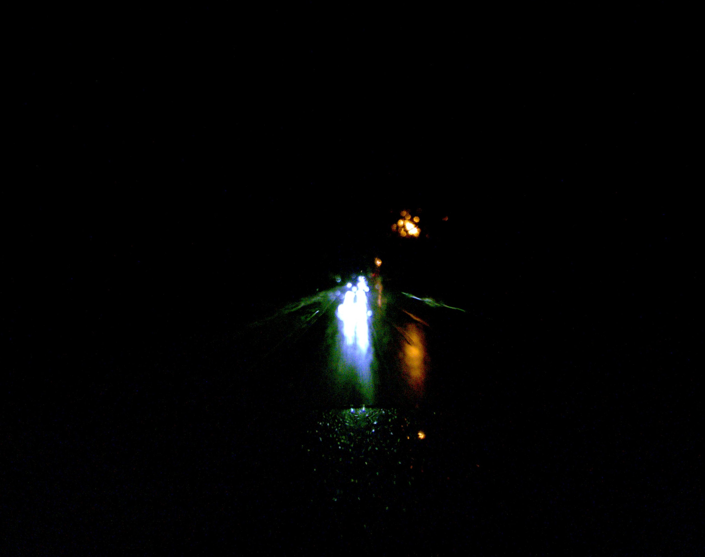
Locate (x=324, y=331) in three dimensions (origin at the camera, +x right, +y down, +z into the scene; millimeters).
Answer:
(-975, 1663, 8276)

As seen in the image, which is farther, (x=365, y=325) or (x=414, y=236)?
(x=414, y=236)

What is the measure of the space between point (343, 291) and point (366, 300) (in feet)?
40.7

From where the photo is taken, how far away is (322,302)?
18.4 m

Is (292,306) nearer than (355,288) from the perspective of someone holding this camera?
Yes

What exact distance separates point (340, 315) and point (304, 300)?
950cm

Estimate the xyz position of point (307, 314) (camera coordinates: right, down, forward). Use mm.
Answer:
(-2257, 1608, 12095)

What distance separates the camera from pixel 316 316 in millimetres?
11486

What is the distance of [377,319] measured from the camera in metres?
10.2

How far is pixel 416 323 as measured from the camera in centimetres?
908

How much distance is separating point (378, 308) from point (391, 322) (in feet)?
14.8

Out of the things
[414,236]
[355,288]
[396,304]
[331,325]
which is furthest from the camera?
[355,288]

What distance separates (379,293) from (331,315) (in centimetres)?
1497

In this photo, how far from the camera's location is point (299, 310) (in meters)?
14.2

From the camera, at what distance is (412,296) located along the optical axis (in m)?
20.5

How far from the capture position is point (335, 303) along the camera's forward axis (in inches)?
679

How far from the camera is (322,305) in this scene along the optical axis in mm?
16788

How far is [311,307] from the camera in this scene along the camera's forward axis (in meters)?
15.8

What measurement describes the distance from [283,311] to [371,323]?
5999mm

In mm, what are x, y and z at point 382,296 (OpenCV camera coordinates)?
(2500, 1346, 21504)

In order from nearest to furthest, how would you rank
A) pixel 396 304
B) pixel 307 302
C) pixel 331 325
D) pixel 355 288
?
pixel 331 325
pixel 396 304
pixel 307 302
pixel 355 288

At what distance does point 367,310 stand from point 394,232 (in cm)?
2910

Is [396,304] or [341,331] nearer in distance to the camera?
[341,331]
